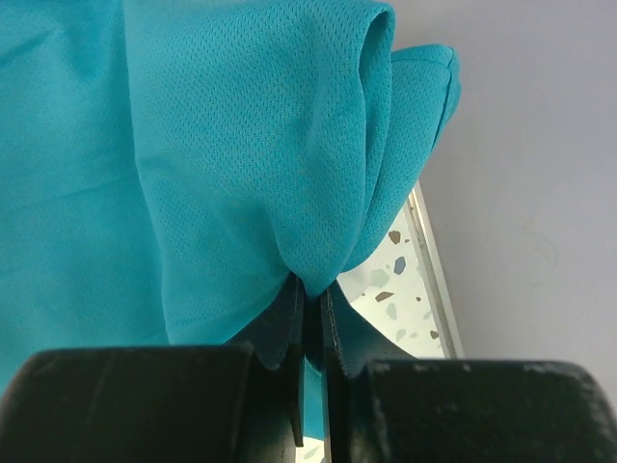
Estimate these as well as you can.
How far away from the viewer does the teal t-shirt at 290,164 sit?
11.1 cm

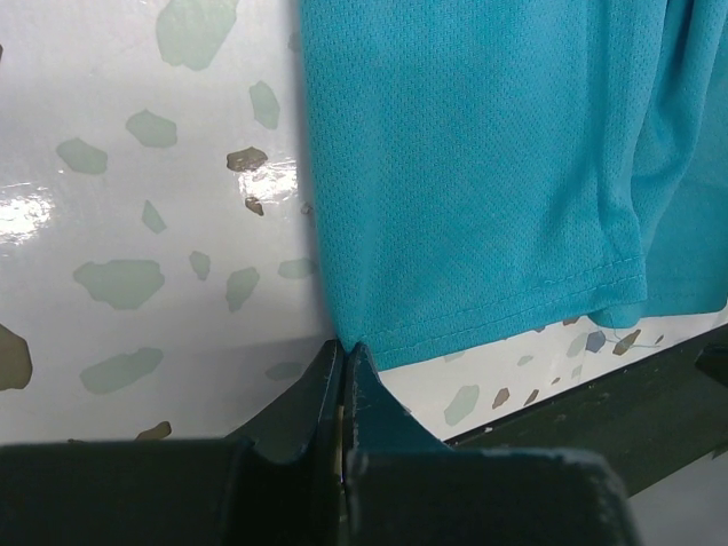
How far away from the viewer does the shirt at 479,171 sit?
14.3 cm

